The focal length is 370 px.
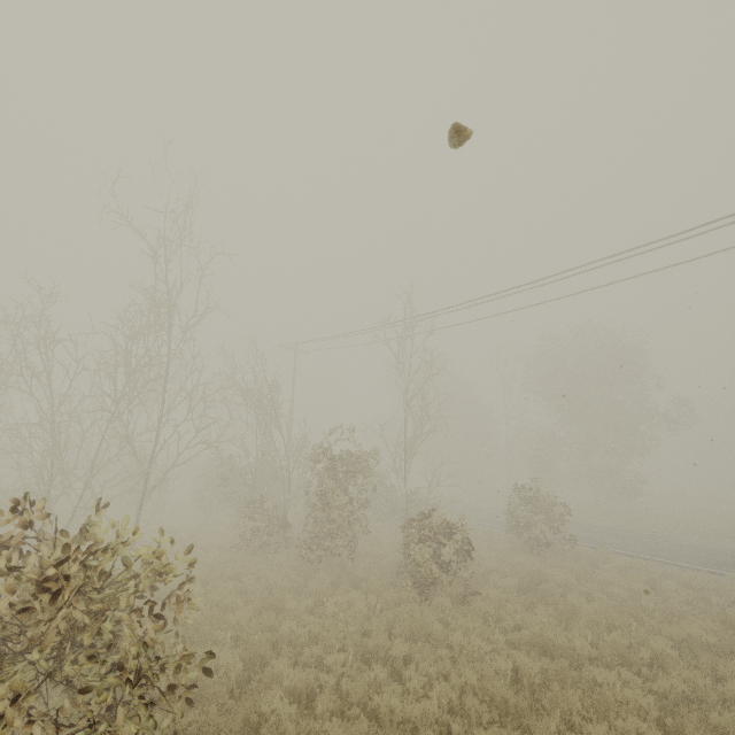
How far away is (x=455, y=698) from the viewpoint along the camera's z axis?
6.54 m

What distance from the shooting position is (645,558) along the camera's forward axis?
1672 cm

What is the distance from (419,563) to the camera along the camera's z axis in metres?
10.8

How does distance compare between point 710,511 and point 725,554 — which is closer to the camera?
point 725,554

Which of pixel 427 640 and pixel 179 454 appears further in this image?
pixel 179 454

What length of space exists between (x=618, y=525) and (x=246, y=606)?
26.4m

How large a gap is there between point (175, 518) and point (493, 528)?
18.3m

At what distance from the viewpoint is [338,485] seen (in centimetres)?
1415

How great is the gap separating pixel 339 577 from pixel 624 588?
9947 millimetres

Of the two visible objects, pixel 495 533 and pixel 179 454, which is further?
pixel 495 533

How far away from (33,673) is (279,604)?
6877mm

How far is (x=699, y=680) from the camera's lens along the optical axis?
698cm

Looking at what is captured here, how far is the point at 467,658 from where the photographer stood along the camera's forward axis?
7.96 meters

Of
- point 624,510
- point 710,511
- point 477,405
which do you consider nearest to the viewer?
point 624,510

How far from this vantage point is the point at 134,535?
167 inches

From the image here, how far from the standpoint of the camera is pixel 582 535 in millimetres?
20359

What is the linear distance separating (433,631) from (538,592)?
186 inches

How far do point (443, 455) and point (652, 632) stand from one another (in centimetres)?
3300

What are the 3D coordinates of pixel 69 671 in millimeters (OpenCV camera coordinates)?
(-3165, 3226, 3902)

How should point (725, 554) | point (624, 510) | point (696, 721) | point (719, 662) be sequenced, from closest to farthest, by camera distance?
point (696, 721) → point (719, 662) → point (725, 554) → point (624, 510)
